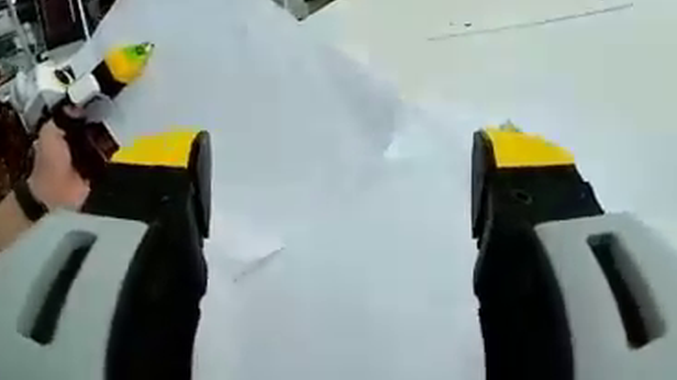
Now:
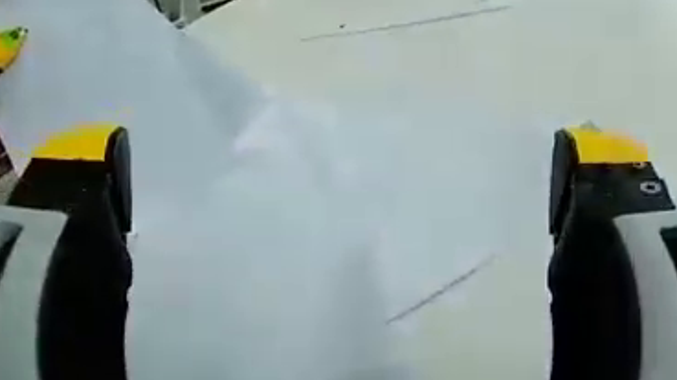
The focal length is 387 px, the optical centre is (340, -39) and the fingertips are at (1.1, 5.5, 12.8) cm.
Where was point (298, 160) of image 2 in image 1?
[440, 168]
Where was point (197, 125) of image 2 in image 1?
[338, 133]
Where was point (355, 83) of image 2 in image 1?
[489, 87]
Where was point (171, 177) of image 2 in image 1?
[306, 186]
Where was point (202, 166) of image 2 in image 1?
[343, 174]
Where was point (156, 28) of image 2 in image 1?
[289, 35]
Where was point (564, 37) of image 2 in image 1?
out of view
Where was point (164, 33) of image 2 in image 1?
[297, 41]
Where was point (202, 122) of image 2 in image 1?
[344, 129]
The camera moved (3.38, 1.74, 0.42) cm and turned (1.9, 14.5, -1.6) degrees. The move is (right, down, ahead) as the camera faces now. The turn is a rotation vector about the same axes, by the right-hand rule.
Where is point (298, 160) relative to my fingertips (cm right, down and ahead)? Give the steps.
Match in image 1: (440, 168)
Lens distortion: too large to triangulate
Depth ≈ 25.9 cm
Right of the camera ≈ -3.2 cm
Down from the camera ≈ 14.8 cm
From the fingertips = (right, down, depth) - fingertips = (-3.2, 14.8, 25.9) - (1.1, 5.5, 12.8) = (-4.3, 9.3, 13.1) cm
If I closed now, would that point be between the fingertips? no
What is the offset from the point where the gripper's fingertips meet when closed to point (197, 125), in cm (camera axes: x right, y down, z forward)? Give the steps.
Match in image 1: (338, 133)
Lens distortion: too large to triangulate
Depth ≈ 27.2 cm
Right of the camera ≈ -11.4 cm
Down from the camera ≈ 13.0 cm
From the fingertips = (right, down, depth) - fingertips = (-11.4, 13.0, 27.2) - (1.1, 5.5, 12.8) = (-12.5, 7.5, 14.4) cm
If I closed now, would that point be between the fingertips? no
